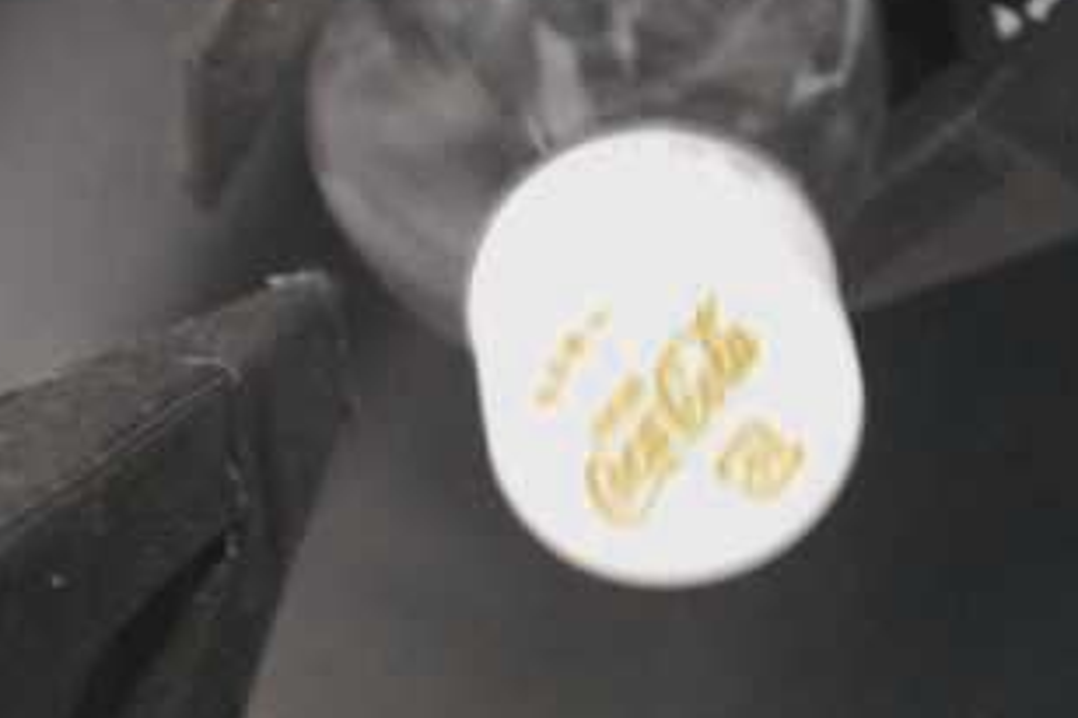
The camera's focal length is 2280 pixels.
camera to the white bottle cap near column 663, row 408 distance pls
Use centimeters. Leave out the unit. 17.8
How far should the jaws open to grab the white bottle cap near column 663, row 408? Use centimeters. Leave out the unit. 3.1
